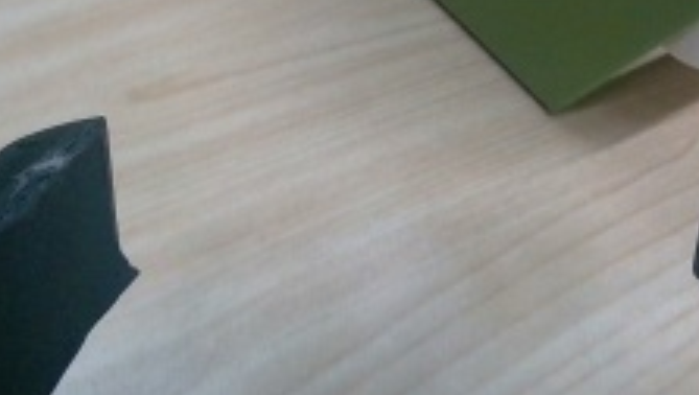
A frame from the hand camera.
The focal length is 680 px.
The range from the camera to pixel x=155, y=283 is 17.4 centimeters.
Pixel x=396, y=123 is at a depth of 20.7 centimeters.
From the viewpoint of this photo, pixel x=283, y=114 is 20.8 centimeters away.
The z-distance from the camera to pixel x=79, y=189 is 8.7 centimeters.
